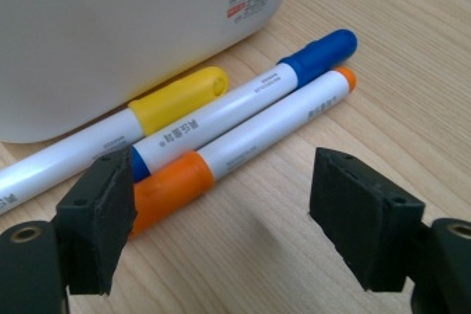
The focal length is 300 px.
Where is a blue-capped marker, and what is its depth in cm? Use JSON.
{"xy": [185, 135], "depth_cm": 12.2}
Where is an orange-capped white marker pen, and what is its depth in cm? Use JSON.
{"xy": [167, 191], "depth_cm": 11.2}
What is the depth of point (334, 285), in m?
0.116
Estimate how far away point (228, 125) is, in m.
0.128
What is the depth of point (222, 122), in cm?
12.7
